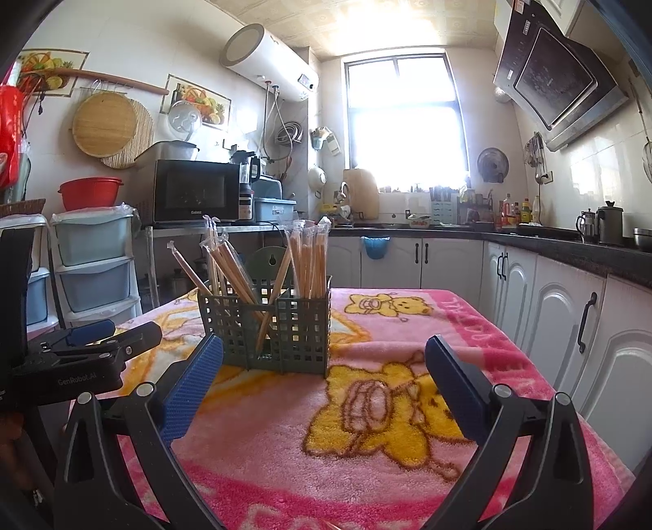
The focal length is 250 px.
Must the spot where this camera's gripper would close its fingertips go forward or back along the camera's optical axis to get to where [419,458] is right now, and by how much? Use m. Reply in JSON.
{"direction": "forward", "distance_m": 0.028}

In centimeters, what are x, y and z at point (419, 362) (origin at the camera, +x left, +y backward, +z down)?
(-13.7, -32.3, 13.5)

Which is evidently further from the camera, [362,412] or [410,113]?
[410,113]

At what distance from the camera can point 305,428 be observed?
210mm

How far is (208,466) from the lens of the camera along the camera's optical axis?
146mm

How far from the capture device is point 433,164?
6.438ft

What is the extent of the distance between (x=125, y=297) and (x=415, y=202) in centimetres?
211.1

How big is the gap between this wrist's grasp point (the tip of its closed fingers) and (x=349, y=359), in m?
0.239

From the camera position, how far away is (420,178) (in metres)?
2.028

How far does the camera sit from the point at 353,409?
0.238 meters

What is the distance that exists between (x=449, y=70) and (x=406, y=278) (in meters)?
2.187

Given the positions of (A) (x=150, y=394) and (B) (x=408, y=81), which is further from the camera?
(B) (x=408, y=81)

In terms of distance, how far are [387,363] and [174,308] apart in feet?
1.772

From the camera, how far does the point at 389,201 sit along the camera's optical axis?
82.97 inches

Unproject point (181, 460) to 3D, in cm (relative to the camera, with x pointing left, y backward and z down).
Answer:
(12.7, -14.5, 17.0)

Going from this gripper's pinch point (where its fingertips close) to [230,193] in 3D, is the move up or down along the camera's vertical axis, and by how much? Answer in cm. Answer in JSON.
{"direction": "up", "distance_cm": 36.4}

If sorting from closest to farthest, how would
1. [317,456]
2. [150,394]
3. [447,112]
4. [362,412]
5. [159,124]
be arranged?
[150,394] < [317,456] < [362,412] < [159,124] < [447,112]

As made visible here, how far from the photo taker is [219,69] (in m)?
1.282

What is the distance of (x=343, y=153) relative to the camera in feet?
7.194

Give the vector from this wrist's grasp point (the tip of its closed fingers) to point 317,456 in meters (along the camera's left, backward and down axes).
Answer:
(0.006, -0.044, 0.127)

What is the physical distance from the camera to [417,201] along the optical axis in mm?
1985

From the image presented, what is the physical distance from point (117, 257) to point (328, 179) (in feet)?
6.360

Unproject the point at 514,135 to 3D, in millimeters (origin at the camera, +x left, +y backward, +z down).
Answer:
(-1669, -1480, -1165)

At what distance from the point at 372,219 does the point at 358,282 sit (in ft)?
2.328

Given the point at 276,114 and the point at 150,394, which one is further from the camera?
the point at 276,114

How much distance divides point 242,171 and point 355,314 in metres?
1.128

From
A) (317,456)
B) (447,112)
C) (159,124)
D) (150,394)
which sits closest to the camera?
(150,394)
